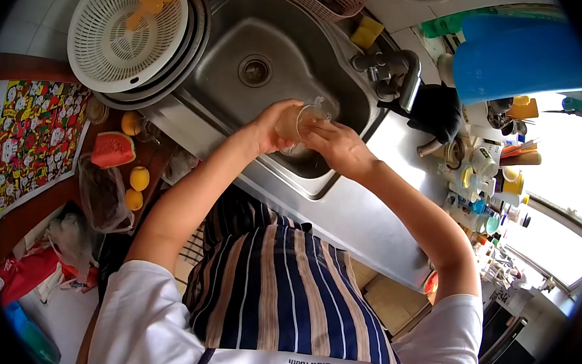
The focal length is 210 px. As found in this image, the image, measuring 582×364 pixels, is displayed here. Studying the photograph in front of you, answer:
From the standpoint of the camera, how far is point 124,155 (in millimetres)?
434

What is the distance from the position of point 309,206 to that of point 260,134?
0.30 meters

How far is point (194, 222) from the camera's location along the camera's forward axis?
0.938ft

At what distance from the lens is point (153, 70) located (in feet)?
0.78

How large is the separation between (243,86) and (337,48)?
1.007 feet

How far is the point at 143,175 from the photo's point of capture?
0.51 meters

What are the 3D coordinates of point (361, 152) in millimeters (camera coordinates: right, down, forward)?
(118, -47, 331)

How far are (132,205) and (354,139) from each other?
630mm

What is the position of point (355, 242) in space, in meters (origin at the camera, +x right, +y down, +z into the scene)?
(0.214, 0.204, 0.652)

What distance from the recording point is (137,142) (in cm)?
48.2

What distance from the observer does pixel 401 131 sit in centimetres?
98.7

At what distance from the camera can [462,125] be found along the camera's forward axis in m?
0.46

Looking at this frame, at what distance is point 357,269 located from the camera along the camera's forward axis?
72.53 inches

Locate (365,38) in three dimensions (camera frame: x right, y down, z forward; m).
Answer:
(0.191, -0.358, 0.410)

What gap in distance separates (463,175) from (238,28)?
845mm

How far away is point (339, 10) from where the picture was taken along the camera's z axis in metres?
0.38
